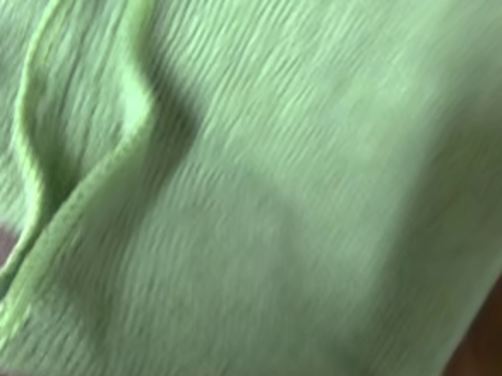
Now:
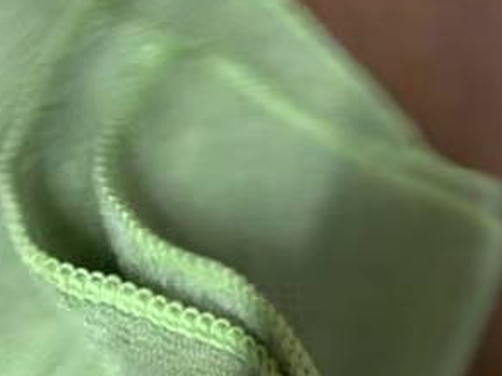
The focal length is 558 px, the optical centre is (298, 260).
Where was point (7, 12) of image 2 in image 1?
out of view
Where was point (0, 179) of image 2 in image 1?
out of view
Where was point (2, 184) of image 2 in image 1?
out of view
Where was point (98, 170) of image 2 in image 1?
out of view
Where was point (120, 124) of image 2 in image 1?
out of view
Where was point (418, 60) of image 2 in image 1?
out of view
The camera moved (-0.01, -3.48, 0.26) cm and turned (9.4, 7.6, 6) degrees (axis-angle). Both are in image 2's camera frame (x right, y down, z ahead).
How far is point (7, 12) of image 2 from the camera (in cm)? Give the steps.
In image 1: out of view, so can't triangulate
Estimated depth ≈ 12.8 cm
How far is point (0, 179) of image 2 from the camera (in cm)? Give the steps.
In image 1: out of view, so can't triangulate
Estimated depth ≈ 12.7 cm
